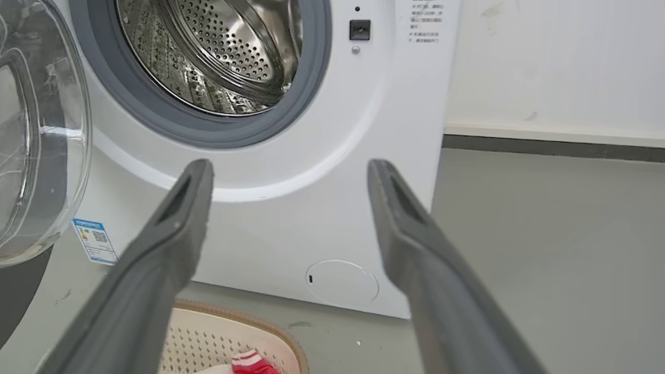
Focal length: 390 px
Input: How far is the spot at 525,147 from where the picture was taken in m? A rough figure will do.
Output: 1.09 metres
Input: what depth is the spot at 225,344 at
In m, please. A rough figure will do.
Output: 0.55 metres
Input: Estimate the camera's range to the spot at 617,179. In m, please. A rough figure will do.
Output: 1.01 metres
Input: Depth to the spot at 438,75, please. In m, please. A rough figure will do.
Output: 0.42 metres
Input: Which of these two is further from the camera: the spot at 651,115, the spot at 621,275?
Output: The spot at 651,115
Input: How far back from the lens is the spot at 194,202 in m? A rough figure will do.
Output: 0.09 metres
